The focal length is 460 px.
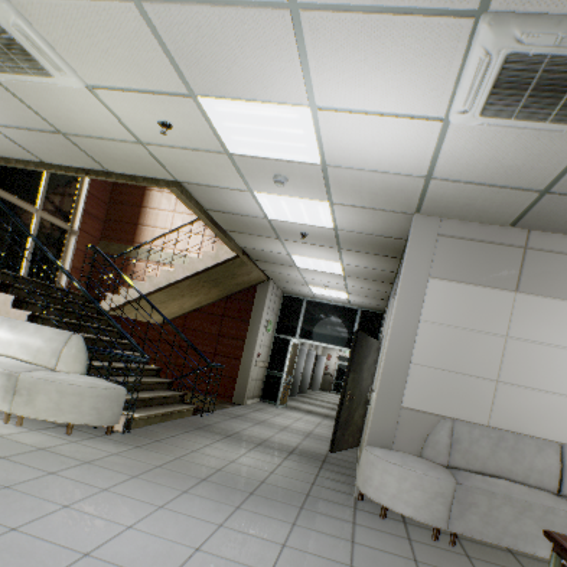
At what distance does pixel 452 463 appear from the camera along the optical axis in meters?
4.65

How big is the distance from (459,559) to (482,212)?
11.2 ft

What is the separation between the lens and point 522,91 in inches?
120

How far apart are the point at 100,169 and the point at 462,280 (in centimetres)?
479

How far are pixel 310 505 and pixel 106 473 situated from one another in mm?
1957

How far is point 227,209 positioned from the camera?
272 inches

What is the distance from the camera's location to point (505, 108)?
3255 mm

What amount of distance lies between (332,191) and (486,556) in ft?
13.0

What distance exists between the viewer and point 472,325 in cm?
518

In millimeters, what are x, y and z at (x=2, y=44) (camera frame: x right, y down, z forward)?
(-2166, -1796, 3742)

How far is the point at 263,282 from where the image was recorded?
468 inches

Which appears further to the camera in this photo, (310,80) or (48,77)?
(48,77)

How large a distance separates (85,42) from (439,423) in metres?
4.73

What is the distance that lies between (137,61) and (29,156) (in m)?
3.60

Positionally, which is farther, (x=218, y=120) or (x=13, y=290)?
(x=13, y=290)

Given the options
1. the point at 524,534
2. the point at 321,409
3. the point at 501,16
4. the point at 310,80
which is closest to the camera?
the point at 501,16

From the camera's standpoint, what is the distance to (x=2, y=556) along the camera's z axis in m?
2.19

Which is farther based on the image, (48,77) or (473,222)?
(473,222)

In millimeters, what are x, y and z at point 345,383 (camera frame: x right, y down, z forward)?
(999, 1664, 7424)

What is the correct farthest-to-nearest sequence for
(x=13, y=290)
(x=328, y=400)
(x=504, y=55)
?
(x=328, y=400) → (x=13, y=290) → (x=504, y=55)

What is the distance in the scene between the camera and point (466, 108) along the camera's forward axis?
3347mm

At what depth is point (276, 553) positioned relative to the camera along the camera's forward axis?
118 inches

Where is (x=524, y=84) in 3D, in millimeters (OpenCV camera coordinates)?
(1415, -1143, 2996)
